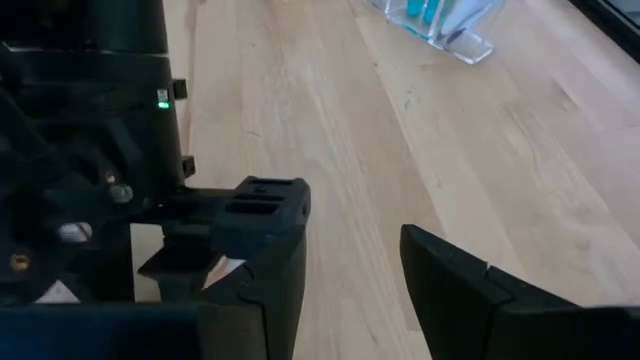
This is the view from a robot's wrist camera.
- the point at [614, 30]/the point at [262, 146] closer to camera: The point at [262, 146]
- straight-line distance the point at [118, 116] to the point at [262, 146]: 153 mm
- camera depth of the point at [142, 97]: 133 mm
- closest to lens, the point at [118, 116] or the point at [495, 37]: The point at [118, 116]
